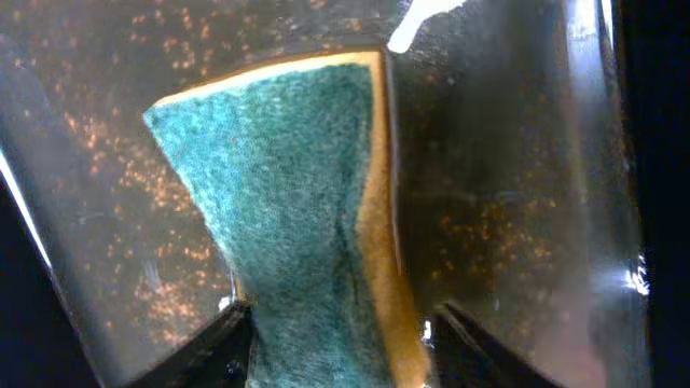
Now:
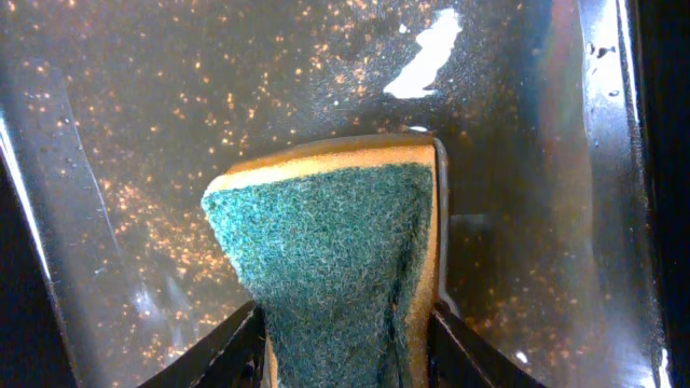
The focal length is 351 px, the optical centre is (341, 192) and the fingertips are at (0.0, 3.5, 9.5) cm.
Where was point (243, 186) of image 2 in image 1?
[184, 98]
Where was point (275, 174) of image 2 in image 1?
[218, 84]
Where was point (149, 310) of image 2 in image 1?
[132, 248]
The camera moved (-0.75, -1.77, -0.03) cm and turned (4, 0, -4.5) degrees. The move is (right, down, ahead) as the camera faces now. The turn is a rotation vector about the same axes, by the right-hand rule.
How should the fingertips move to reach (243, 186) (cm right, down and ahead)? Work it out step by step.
In image 1: (184, 98)
Lens distortion: small
Corrected for the turn = (184, 98) rotated by (-4, 0, 4.5) degrees = (193, 112)
Shift in y = 112 - 186 = -74 px
Pixels from centre = 112 - 192 = -80 px
Depth = (focal length * move down - pixels from centre * move ahead) / shift = (351 * (-1.77) - (-80) * (-0.03)) / (-74) = (-621.27 - 2.4) / (-74) = -623.67 / (-74) = 8.4 cm
Right of the camera = (x - centre x) * depth / focal length = (243 - 341) * 8.4 / 351 = -2.3 cm
Down from the camera = (y - centre y) * depth / focal length = (186 - 192) * 8.4 / 351 = -0.1 cm
Offset = (right, down, depth) - fingertips = (-2.3, -0.1, 8.4) - (0.0, 3.5, 9.5) = (-2.3, -3.6, -1.1) cm
If I closed now, would that point be between the fingertips? no
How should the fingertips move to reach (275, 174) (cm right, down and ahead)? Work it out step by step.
In image 1: (218, 84)
Lens distortion: small
Corrected for the turn = (218, 84) rotated by (-4, 0, 4.5) degrees = (228, 101)
Shift in y = 101 - 174 = -73 px
Pixels from centre = 101 - 192 = -91 px
Depth = (focal length * move down - pixels from centre * move ahead) / shift = (351 * (-1.77) - (-91) * (-0.03)) / (-73) = (-621.27 - 2.73) / (-73) = -624 / (-73) = 8.5 cm
Right of the camera = (x - centre x) * depth / focal length = (275 - 341) * 8.5 / 351 = -1.6 cm
Down from the camera = (y - centre y) * depth / focal length = (174 - 192) * 8.5 / 351 = -0.4 cm
Offset = (right, down, depth) - fingertips = (-1.6, -0.4, 8.5) - (0.0, 3.5, 9.5) = (-1.6, -3.9, -1.0) cm
If I closed now, would that point be between the fingertips? no
